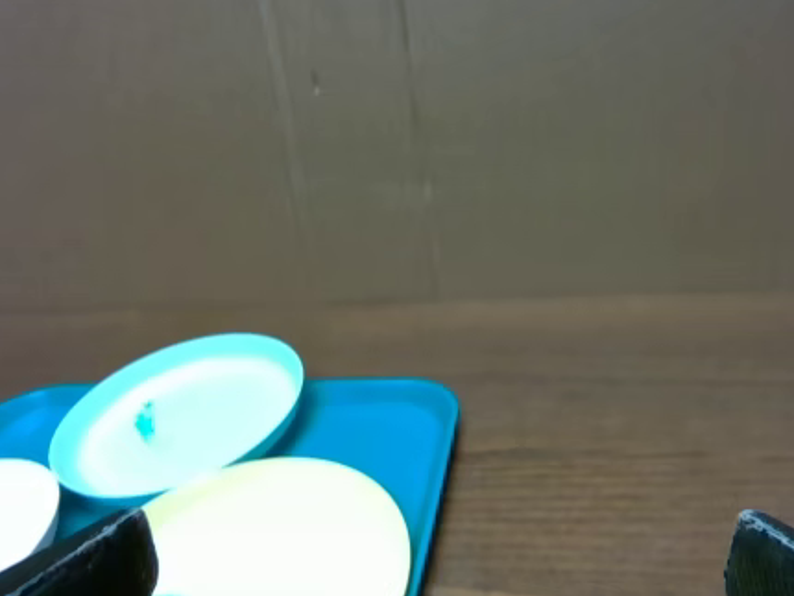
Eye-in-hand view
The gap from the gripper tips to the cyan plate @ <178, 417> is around 43.7 centimetres.
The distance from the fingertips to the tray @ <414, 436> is 33.3 centimetres.
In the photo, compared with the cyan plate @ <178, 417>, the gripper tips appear lower.
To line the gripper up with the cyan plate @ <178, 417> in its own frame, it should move 21.0 centimetres left and 19.7 centimetres down.
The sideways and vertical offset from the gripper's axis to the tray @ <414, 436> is 1.8 centimetres left and 17.8 centimetres down.
